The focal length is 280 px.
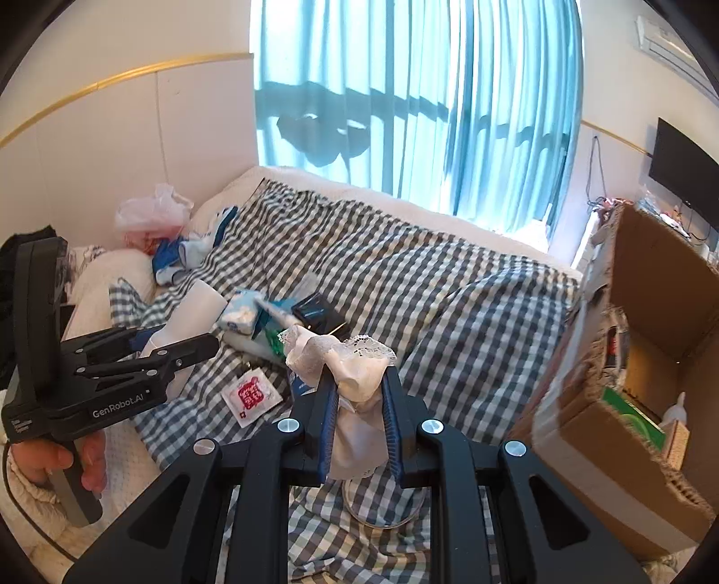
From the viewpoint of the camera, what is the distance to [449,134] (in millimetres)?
1729

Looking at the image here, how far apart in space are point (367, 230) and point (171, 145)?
651mm

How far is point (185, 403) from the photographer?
0.982 ft

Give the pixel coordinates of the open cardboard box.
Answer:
[652,324]

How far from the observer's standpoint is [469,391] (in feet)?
0.871

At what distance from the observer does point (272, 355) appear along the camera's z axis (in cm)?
34.4

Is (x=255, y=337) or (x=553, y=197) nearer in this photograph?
(x=255, y=337)

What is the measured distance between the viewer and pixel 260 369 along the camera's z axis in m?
0.347

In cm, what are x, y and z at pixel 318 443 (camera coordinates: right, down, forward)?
(-1.1, 4.0, 7.1)

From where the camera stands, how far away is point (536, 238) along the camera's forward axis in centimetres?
130.0

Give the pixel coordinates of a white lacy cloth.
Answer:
[355, 373]

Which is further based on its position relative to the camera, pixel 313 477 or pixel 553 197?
pixel 553 197

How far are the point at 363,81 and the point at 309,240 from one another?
3.333 ft

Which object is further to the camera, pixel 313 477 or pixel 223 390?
pixel 223 390

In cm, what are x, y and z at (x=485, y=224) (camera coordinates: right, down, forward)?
(102.3, -62.4, 202.5)

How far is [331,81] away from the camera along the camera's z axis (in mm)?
866

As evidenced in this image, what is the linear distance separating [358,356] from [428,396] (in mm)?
193

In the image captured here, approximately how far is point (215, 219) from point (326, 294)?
40.2 centimetres

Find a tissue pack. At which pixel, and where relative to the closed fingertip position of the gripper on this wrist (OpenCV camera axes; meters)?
(241,312), offset (-0.171, -0.020, 0.246)

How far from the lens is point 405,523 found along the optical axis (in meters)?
0.191
